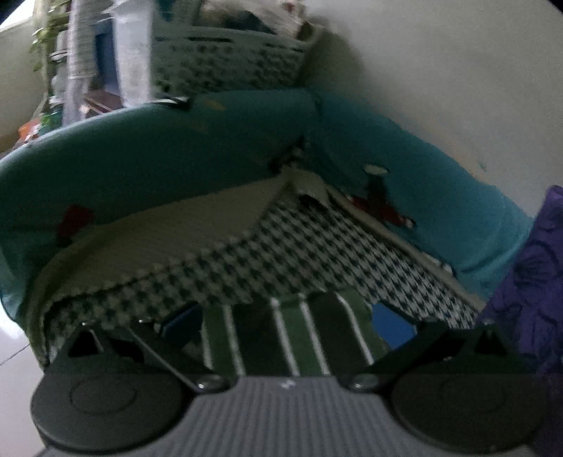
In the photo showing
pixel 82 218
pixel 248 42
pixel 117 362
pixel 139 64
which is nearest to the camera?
pixel 117 362

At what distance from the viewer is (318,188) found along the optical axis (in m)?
0.455

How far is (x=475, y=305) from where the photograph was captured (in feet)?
1.163

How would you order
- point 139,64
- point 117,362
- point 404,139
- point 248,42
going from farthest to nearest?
1. point 404,139
2. point 248,42
3. point 139,64
4. point 117,362

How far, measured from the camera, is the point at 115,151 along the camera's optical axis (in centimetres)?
23.3

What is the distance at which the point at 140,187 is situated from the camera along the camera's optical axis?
28.3 centimetres

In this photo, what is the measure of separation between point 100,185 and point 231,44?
0.299m

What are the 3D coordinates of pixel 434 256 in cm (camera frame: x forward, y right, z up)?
(40.9, 25.6, -2.8)

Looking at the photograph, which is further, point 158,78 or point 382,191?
point 382,191

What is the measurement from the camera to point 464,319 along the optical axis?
33.5cm

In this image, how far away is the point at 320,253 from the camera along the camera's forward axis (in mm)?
373

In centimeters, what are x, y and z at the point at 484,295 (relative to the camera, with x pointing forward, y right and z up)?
(36.2, 34.7, -9.6)

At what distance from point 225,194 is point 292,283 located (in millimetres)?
175

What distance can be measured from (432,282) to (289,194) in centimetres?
29.0

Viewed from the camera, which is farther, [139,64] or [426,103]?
[426,103]

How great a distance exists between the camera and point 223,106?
325mm

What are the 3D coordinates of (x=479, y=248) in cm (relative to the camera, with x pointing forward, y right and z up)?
(36.8, 33.3, -1.3)

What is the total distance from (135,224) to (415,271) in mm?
420

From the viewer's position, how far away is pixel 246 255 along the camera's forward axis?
33.6cm

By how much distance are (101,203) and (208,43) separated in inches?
11.01

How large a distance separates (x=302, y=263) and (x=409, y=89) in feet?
1.345

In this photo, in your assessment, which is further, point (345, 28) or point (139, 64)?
point (345, 28)

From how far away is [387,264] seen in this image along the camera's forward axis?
1.286 ft
